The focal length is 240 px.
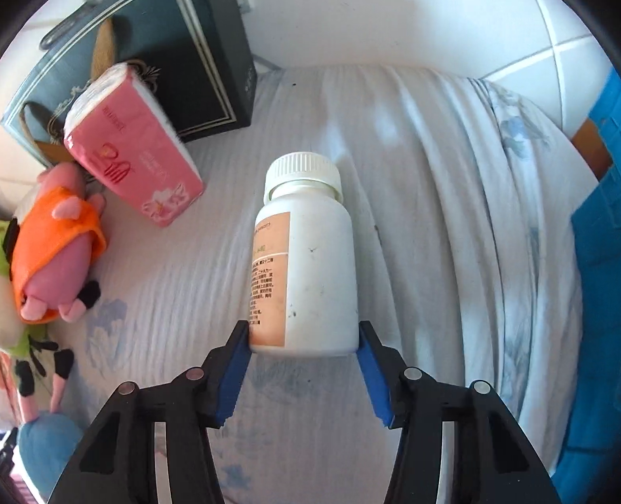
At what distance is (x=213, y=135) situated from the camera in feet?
0.642

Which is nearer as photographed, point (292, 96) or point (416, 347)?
point (416, 347)

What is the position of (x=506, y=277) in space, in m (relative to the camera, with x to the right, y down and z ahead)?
(0.125, 0.015, 0.118)

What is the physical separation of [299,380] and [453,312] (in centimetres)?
9.4

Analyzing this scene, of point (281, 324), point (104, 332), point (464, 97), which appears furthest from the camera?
point (464, 97)

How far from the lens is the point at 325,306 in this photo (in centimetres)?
9.7

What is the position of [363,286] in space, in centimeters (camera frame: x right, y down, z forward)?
(3.0, 1.9, 13.4)

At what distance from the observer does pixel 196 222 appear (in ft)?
0.524

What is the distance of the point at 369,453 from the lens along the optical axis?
9.6 centimetres

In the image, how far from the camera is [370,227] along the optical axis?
14.2 centimetres

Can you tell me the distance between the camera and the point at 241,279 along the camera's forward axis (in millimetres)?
141

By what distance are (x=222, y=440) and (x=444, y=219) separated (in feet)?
0.633

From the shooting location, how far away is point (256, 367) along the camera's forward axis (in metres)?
0.122

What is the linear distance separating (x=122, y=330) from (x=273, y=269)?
0.135 metres

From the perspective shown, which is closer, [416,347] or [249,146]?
[416,347]

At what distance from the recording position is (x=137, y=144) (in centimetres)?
11.2

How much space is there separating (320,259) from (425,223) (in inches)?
3.06

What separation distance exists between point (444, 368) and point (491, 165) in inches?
6.21

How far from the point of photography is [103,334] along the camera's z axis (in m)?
0.134

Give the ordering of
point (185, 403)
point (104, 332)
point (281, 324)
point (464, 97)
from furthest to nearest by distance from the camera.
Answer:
1. point (464, 97)
2. point (104, 332)
3. point (281, 324)
4. point (185, 403)

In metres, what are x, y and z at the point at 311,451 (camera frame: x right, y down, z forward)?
(0.002, 0.106, 0.099)

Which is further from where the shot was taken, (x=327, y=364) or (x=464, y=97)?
(x=464, y=97)

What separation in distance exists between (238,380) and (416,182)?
152 mm
